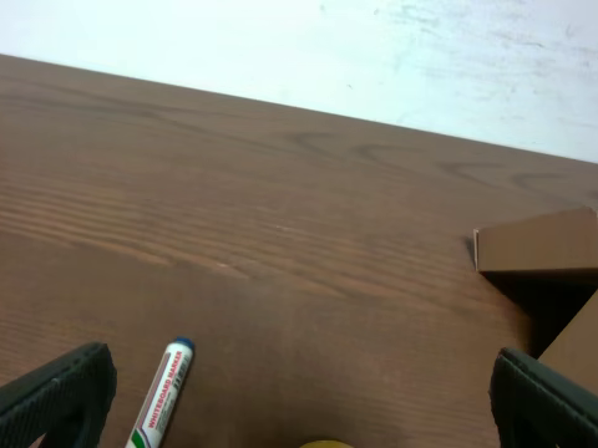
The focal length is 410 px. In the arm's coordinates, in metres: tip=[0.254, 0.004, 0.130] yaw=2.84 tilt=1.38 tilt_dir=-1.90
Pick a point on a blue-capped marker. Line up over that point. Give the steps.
Blue-capped marker: pixel (163, 397)
Spot straight below the gripper: below the picture
Gap right in the picture: about -0.053 m
Gap up in the picture: about 0.060 m
Picture right, in the arm's axes = (cos(yaw), sin(yaw)) = (cos(2.84), sin(2.84)) = (-0.955, 0.297)
Picture up, in the arm's axes = (-sin(yaw), cos(yaw)) = (-0.297, -0.955)
Move = gap right * picture right + gap up * picture up = -0.053 * (-0.955, 0.297) + 0.060 * (-0.297, -0.955) = (0.033, -0.073) m
Goal = tip + move = (0.254, 0.004) + (0.033, -0.073) = (0.287, -0.069) m
Length of the move = sqrt(0.033^2 + (-0.073)^2) = 0.080 m
Lined up before moving (within 0.02 m)? 0.080 >= 0.02, so no
